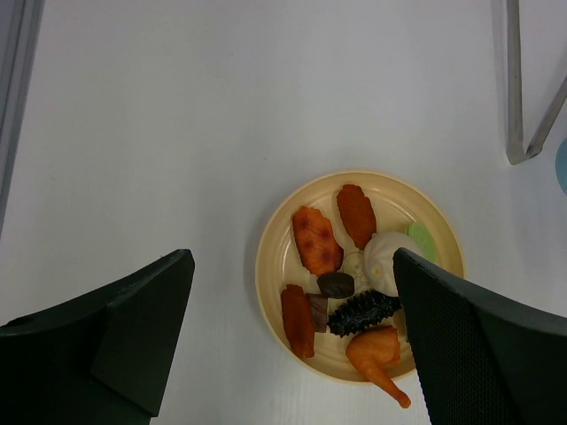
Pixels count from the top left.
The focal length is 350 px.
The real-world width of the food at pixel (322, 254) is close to 36 mm.
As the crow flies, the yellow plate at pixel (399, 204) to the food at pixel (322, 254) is 97 mm.
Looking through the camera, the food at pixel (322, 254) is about 330 mm away.
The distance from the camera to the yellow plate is 353 mm.
